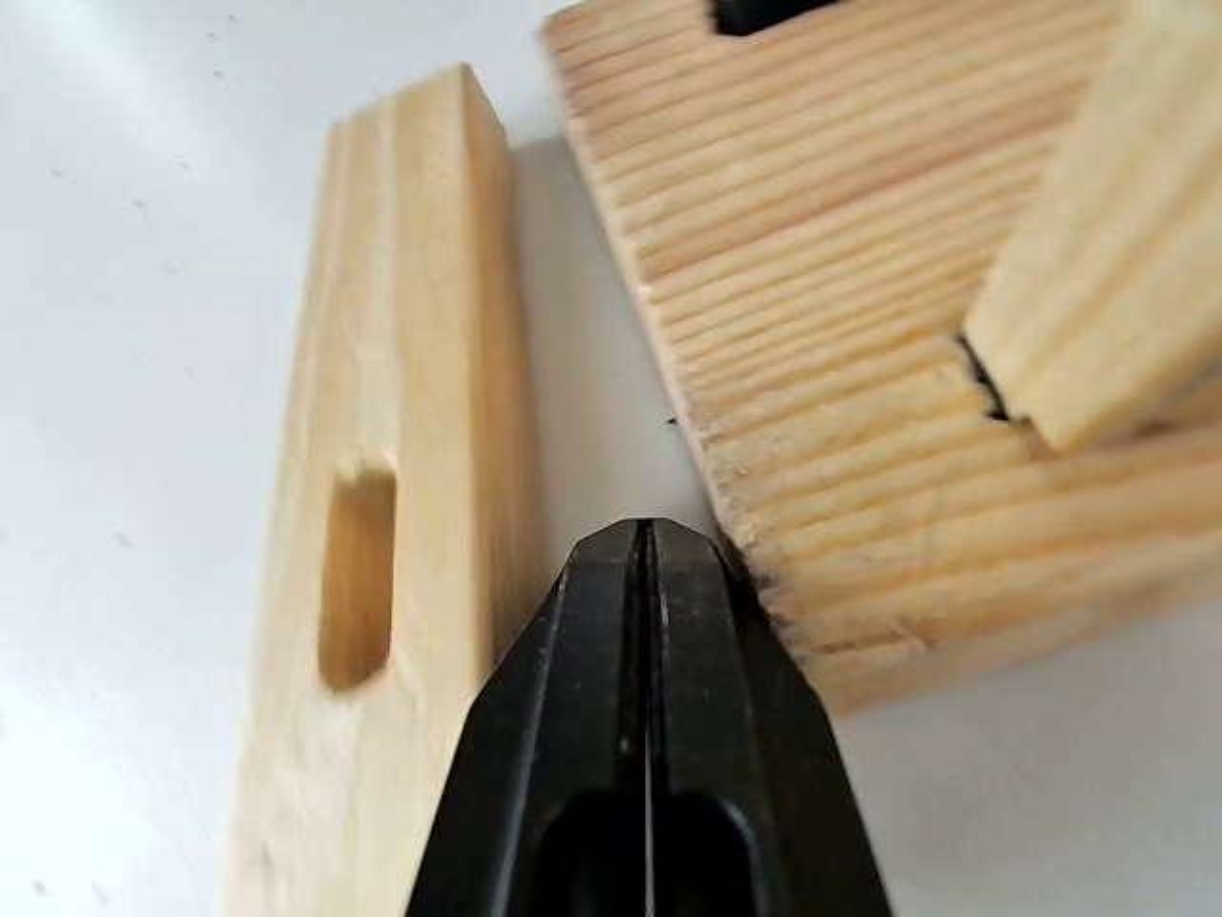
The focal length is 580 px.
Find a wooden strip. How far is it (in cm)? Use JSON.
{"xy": [405, 553], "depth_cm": 8.4}
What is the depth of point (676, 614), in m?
0.067
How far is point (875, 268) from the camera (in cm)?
9.1
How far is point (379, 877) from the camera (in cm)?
6.9
